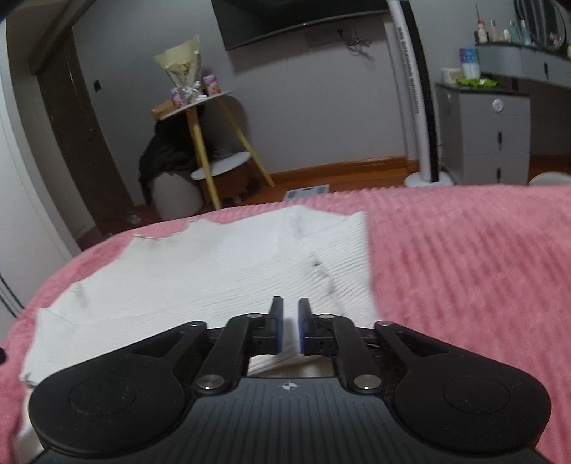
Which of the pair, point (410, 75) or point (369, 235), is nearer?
point (369, 235)

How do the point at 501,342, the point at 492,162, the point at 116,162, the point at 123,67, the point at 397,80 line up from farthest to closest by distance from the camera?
the point at 116,162, the point at 123,67, the point at 397,80, the point at 492,162, the point at 501,342

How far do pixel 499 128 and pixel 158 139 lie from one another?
190.9 centimetres

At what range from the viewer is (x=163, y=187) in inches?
60.76

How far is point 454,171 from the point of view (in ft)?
3.758

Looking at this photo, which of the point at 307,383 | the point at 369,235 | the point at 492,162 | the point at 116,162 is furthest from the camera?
the point at 116,162

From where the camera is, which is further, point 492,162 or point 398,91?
point 398,91

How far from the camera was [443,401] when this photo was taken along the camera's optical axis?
1.73 inches

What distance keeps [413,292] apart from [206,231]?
24.3 cm

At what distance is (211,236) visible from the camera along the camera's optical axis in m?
0.305

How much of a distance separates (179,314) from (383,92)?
1570mm

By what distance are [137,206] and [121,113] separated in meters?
0.924

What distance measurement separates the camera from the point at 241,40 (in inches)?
46.68

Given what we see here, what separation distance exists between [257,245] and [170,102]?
135.9 centimetres

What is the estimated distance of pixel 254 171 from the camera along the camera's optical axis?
1.761 metres

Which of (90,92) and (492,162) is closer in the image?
(492,162)

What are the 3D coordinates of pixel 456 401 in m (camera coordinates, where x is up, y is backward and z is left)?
(-0.036, -0.043, -0.037)

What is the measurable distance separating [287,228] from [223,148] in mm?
1585

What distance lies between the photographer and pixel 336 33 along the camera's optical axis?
114.4 centimetres

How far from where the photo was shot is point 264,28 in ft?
3.666

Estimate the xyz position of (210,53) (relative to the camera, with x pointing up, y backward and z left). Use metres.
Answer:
(1.193, -1.335, 0.506)

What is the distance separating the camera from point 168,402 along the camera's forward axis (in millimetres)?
46

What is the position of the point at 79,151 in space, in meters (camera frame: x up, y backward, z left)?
(0.928, -2.009, 2.187)
